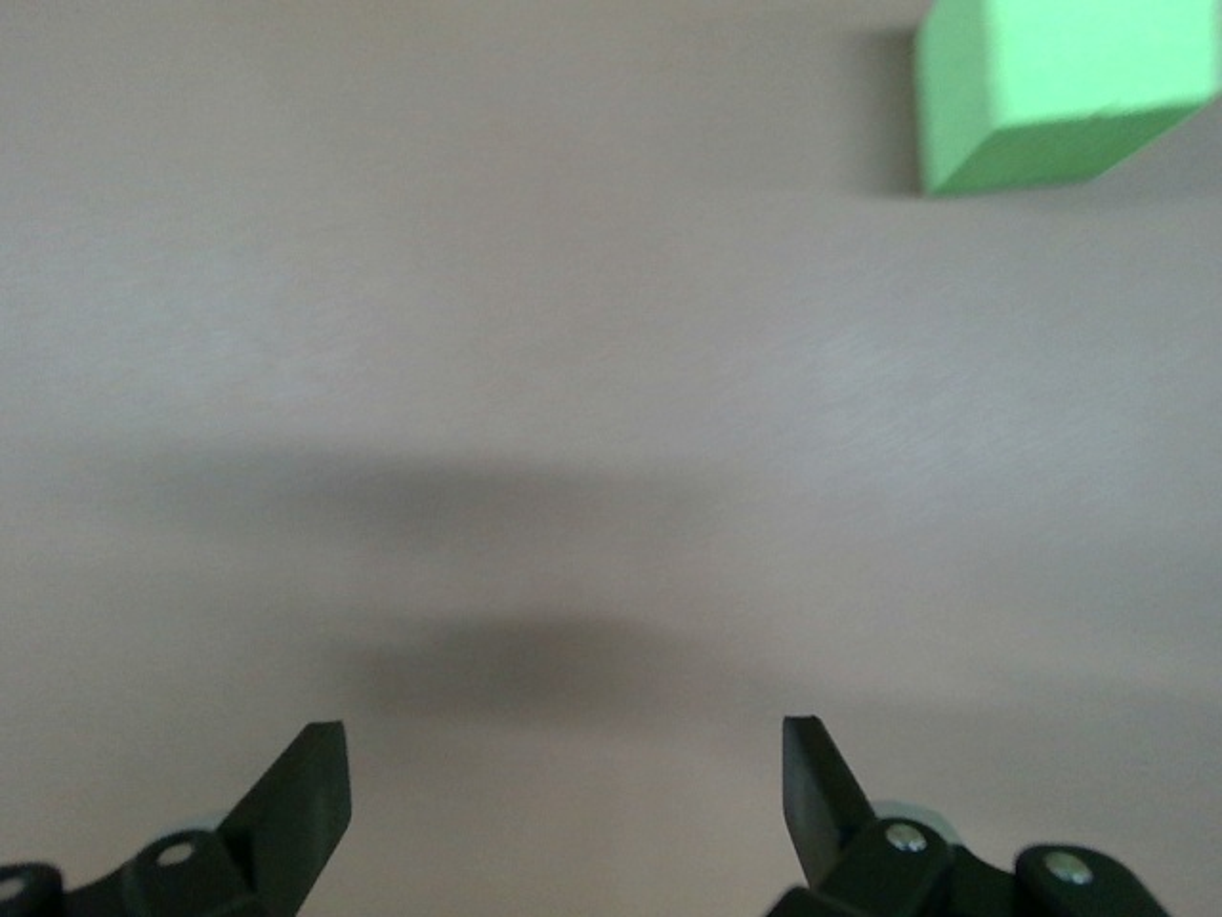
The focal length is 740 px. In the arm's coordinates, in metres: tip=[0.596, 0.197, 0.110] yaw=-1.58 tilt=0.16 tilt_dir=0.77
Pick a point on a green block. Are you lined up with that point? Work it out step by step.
Green block: pixel (1037, 90)
Spot straight below the gripper: (618, 619)
Offset right in the image ≈ 0.129 m
Offset up in the image ≈ 0.162 m
Image right, in the arm's axes = (cos(yaw), sin(yaw)) = (cos(-1.58), sin(-1.58)) = (-0.009, -1.000)
Image up, in the arm's axes = (-sin(yaw), cos(yaw)) = (1.000, -0.009)
Move = offset right × image right + offset up × image up = 0.129 × (-0.009, -1.000) + 0.162 × (1.000, -0.009) = (0.161, -0.130) m
New position = tip + move = (0.596, 0.197) + (0.161, -0.130) = (0.757, 0.067) m
Length of the move = √(0.161² + (-0.130)²) = 0.207 m
Lined up (within 0.02 m)? 0.207 ≥ 0.02, so no
